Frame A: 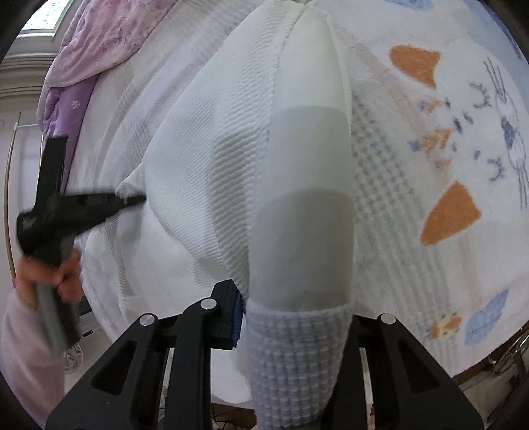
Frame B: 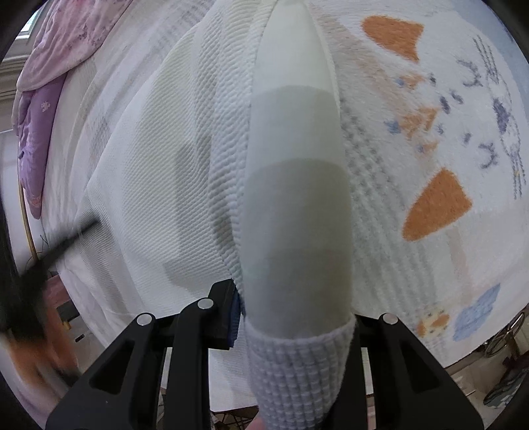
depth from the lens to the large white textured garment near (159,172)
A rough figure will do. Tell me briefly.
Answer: 14 centimeters, roughly.
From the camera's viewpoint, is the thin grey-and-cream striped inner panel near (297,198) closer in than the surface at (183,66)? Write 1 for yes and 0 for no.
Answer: 1
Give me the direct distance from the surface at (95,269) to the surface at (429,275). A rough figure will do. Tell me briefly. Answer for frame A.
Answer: I get 77 centimeters.
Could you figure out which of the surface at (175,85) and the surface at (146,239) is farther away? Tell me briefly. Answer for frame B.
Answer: The surface at (146,239) lies farther out.
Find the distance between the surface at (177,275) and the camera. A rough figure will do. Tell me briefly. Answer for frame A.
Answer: Close to 24 centimeters.
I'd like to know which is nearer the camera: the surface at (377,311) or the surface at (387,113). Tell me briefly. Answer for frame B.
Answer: Should be the surface at (387,113).
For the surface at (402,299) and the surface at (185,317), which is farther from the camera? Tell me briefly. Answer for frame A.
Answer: Looks like the surface at (402,299).
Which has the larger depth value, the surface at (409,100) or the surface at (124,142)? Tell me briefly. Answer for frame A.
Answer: The surface at (124,142), by depth.
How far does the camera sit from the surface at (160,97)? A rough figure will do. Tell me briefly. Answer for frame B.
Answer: Looks like 12 centimeters.
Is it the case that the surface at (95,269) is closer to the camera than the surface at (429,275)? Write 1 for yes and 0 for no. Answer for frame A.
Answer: 0
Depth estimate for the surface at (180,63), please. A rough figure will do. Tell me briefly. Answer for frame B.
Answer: The depth is 11 centimeters.
